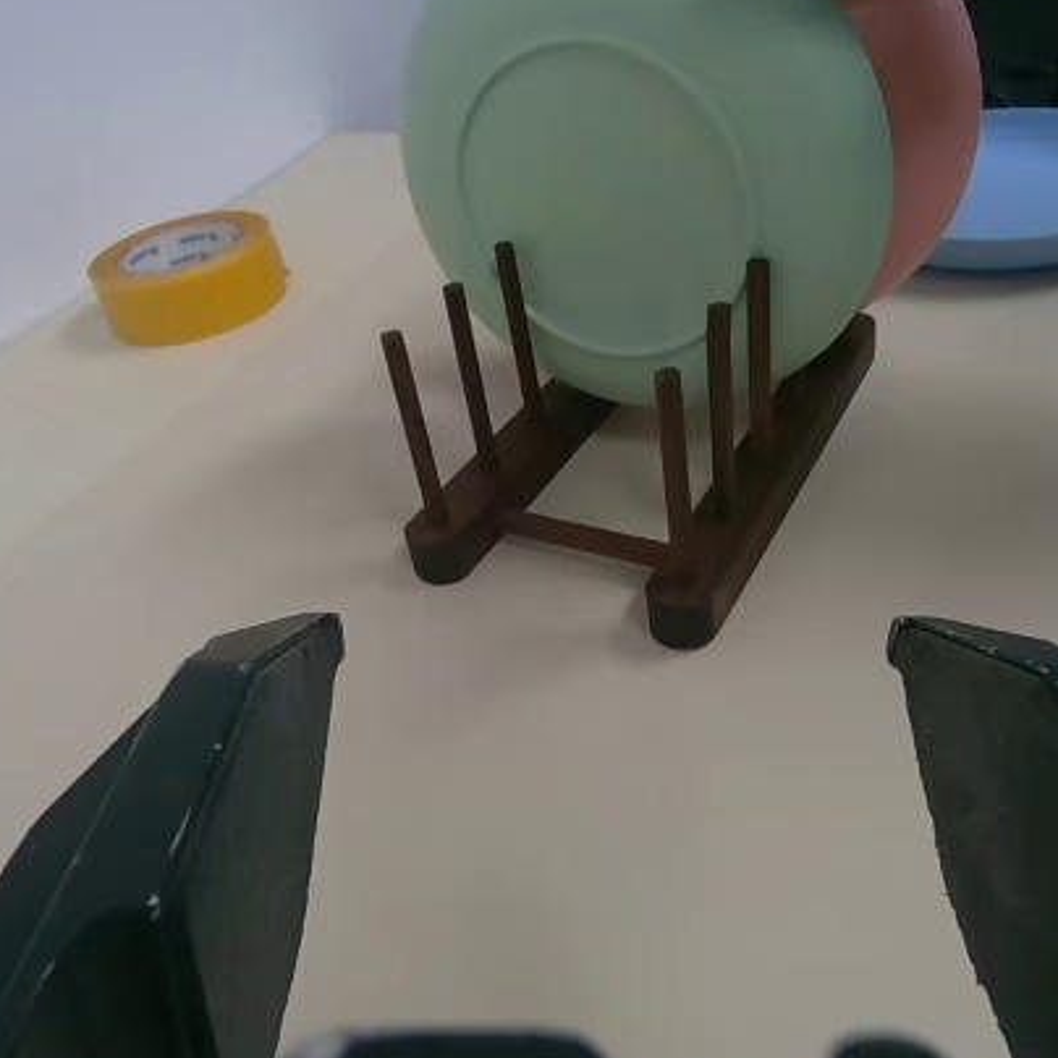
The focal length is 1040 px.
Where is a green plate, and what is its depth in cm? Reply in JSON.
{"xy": [642, 147], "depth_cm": 31.6}
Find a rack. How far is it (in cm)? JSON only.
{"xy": [627, 464], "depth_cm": 41.0}
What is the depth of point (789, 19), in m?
0.281
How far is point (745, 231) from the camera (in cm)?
31.8
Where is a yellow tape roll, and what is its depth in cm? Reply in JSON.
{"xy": [189, 276], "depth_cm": 54.8}
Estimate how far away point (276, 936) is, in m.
0.077
